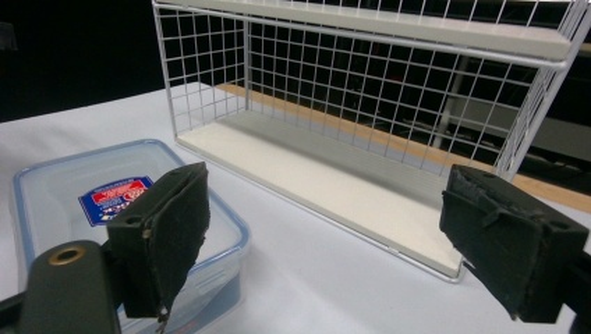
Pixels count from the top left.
how far away is the surface at (216, 107) from the camera in this shot
(in cm) around 58.3cm
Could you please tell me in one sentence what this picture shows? A gripper's two dark fingers are seen over a white surface holding a clear plastic container with a lid and a white wire rack with shelves.
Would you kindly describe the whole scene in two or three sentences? A clear plastic container with a pale blue rim and a blue and red label sits on a white surface at the left. Behind it and to the right stands a white wire-grid rack with pale shelves, and the background is mostly dark. Two worn black gripper fingers reach in from the lower left and right.
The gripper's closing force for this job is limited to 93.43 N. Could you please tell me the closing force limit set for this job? 93.43 N
Distance of the box @ (77, 202) from camera < 10cm? Return a boolean. false
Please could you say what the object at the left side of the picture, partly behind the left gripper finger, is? It is a clear plastic container with a lid.
Can you measure the surface at (266, 227) to the box @ (77, 202), in cm? around 16.4cm
